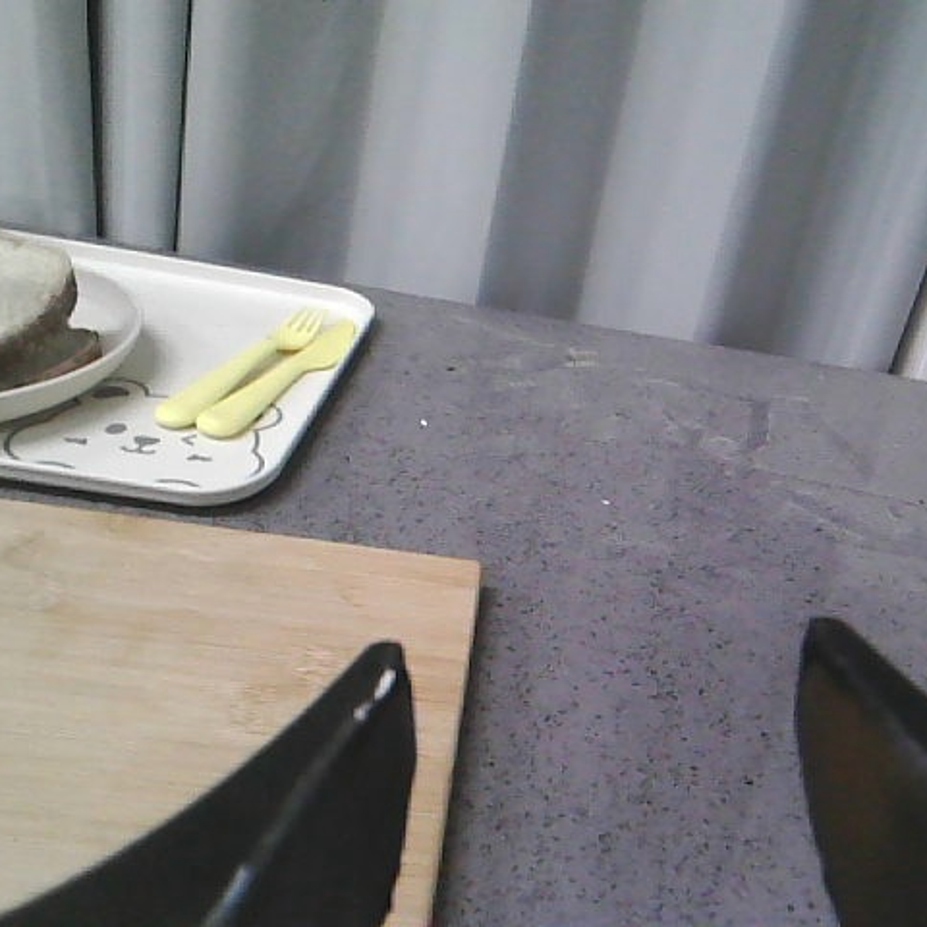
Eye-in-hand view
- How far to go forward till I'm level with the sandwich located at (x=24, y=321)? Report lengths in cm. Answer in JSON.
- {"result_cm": 34.2}
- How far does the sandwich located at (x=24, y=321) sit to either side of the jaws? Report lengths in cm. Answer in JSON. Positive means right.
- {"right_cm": -27.4}
